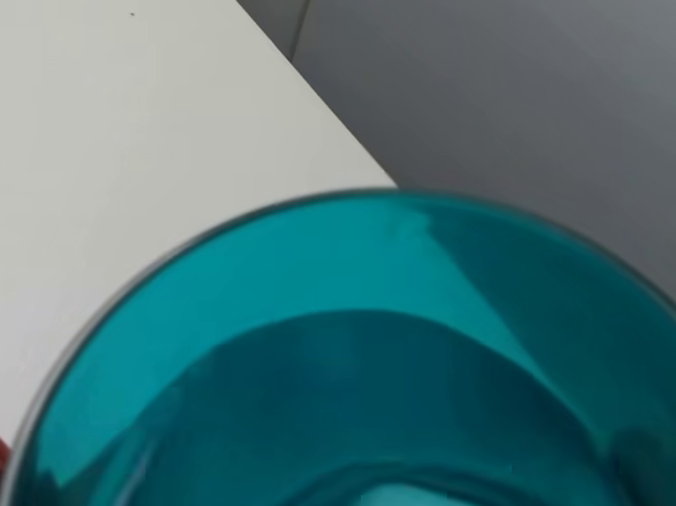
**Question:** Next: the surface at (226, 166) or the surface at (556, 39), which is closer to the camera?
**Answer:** The surface at (226, 166)

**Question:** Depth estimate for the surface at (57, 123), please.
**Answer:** 30.0 cm

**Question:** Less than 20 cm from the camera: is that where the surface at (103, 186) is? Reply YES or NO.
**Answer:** NO

